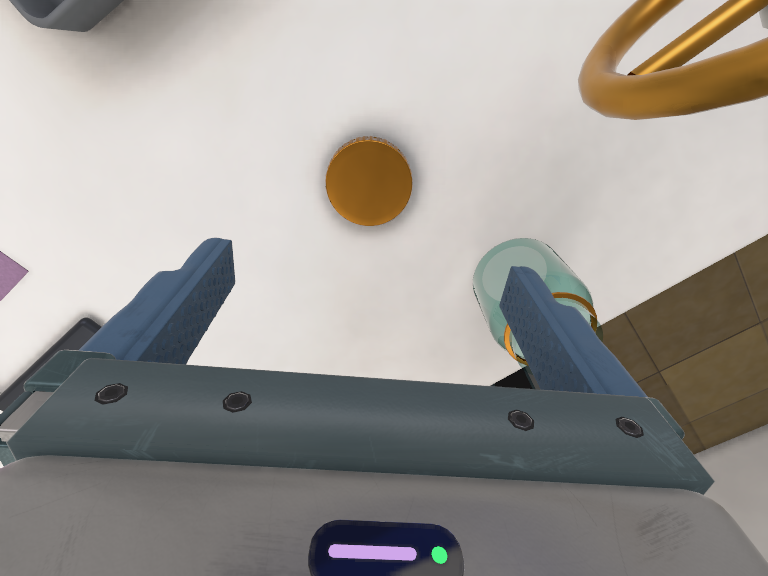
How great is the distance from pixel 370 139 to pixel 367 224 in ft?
0.18

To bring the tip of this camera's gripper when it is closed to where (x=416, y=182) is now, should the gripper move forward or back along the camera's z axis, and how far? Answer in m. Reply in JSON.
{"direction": "forward", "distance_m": 0.112}

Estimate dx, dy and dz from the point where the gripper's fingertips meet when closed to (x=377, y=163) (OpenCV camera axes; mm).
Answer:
(0, -74, 93)

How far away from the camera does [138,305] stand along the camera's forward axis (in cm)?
11.0

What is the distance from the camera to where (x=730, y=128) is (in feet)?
0.86

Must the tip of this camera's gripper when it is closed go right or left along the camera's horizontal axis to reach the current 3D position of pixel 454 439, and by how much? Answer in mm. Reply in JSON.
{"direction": "right", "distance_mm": 16}

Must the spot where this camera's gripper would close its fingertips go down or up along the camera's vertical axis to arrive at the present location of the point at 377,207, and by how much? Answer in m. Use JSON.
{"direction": "up", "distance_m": 0.049}

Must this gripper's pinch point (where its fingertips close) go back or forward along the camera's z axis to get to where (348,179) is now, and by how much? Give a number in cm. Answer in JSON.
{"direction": "forward", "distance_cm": 9.7}

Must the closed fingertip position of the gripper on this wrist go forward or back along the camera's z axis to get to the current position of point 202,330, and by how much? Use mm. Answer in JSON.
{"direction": "back", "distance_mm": 34}

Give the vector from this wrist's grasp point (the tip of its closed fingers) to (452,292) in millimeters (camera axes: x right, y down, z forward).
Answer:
(60, 9, 158)

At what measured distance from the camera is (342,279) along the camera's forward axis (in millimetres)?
314

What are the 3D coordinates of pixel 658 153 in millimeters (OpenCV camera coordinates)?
(186, -91, 269)

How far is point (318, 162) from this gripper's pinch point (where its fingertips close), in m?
0.14

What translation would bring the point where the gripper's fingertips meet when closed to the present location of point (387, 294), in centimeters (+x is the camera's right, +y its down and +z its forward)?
(0.7, 1.1, 15.8)

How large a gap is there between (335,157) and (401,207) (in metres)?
0.05

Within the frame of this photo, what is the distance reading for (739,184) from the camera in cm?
28.1

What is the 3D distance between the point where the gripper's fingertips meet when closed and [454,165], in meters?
0.14

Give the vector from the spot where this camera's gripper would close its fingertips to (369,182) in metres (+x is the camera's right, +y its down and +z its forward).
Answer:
(-0.005, -0.064, 0.099)

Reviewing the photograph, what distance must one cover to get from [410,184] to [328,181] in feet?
0.18

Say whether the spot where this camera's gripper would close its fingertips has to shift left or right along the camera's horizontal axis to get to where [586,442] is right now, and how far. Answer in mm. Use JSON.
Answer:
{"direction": "right", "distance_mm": 40}
